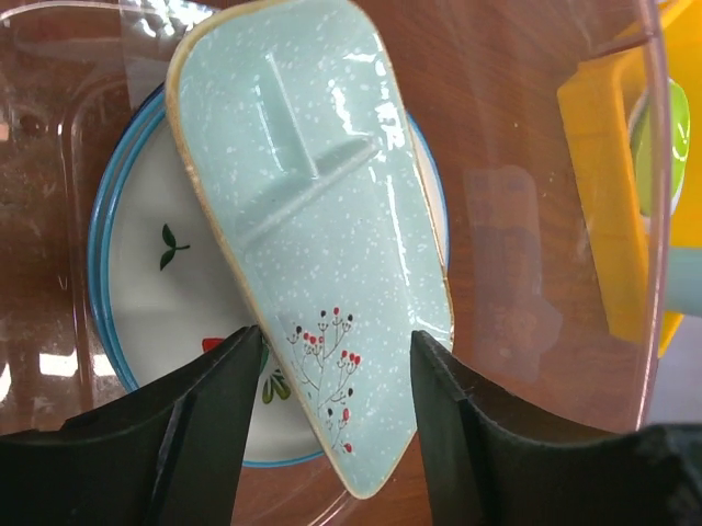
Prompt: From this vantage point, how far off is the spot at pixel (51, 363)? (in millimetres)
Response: 201 millimetres

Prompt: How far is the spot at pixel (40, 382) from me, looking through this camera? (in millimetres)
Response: 200 millimetres

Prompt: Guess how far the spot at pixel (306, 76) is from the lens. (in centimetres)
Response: 17.8 centimetres

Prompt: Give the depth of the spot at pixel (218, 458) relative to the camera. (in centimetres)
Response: 10.1 centimetres

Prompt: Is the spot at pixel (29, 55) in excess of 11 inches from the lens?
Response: No

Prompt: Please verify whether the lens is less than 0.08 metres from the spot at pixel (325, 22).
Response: No

